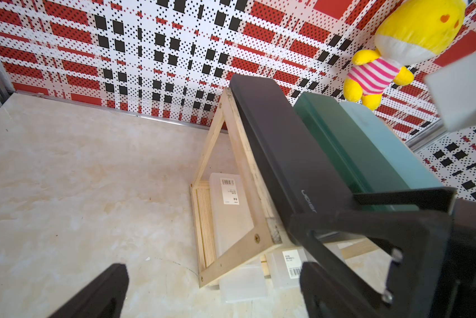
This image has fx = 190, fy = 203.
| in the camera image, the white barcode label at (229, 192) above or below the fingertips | above |
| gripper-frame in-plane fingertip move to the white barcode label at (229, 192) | 3.4 centimetres to the right / 12.5 centimetres down |
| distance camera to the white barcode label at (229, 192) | 37.4 centimetres |
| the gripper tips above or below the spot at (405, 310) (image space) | above |
